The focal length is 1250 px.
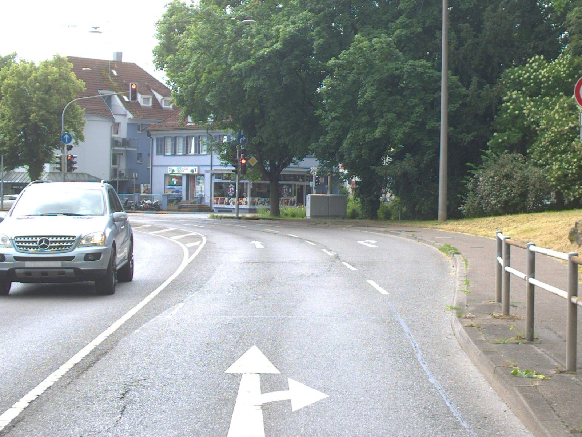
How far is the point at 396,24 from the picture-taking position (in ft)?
179

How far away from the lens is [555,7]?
63.7 meters

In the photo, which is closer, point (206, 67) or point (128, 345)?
point (128, 345)

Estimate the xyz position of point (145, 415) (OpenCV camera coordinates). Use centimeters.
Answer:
(-102, 137, 875)

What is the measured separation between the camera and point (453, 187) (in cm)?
4926

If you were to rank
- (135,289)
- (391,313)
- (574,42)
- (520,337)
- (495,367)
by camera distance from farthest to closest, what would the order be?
1. (574,42)
2. (135,289)
3. (391,313)
4. (520,337)
5. (495,367)

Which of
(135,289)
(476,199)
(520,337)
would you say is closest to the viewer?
(520,337)

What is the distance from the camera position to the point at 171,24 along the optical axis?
71463 mm

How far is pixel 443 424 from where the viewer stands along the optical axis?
8460 millimetres

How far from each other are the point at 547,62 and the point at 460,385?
43.3m

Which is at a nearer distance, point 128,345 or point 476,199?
point 128,345

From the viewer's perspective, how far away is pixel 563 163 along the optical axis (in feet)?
160

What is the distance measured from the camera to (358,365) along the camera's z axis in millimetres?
11276

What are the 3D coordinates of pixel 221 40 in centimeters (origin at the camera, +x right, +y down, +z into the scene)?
(-318, -806, 5702)

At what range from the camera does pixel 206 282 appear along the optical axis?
21728 mm

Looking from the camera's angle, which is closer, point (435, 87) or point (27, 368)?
point (27, 368)

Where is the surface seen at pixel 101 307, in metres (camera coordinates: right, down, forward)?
(-2.57, 1.20, 16.95)

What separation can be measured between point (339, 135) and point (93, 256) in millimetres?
35149

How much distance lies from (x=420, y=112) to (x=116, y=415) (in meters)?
43.3

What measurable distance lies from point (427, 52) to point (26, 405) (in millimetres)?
45501

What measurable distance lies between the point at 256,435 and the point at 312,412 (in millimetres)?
907

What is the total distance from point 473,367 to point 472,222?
3448 centimetres

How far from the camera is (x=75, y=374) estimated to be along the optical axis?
1057 cm
